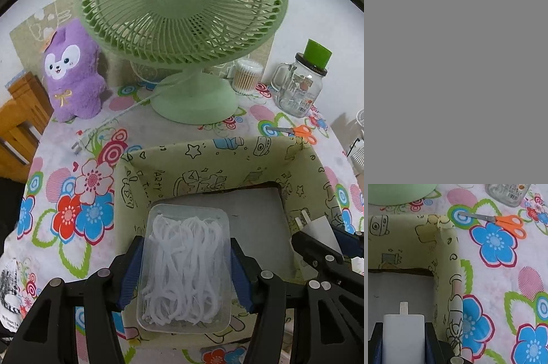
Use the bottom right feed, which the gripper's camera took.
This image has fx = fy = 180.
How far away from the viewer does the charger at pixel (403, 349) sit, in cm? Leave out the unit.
8.8
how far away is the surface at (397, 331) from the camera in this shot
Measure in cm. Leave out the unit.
9.3
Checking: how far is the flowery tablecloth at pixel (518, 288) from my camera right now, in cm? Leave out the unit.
24.9
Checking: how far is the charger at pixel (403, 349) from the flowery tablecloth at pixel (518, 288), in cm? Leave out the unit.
20.2
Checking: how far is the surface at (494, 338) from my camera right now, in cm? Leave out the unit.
21.1
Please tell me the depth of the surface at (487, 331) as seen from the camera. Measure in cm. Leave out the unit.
21.2
